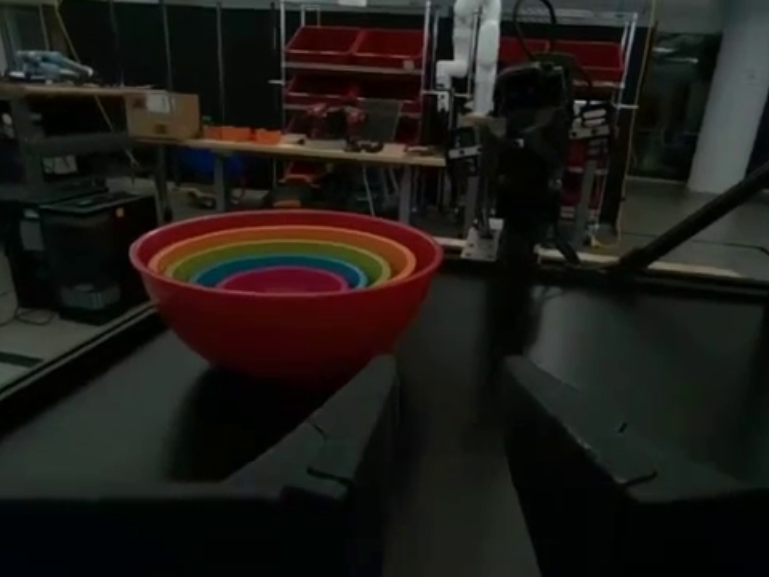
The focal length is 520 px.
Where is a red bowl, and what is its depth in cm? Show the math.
Position in the image: (300, 338)
Edge pixels: (152, 298), (423, 298)
Apparent size = 423 - 152 = 271 px
Physical size ≈ 20.3 cm
Depth = focal length * physical size / apparent size = 520 * 20.3 / 271 = 39.0 cm
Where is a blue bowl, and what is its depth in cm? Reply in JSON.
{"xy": [221, 271], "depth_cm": 48.9}
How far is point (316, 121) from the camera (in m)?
2.830
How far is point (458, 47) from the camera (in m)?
2.355
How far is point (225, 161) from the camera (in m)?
3.024
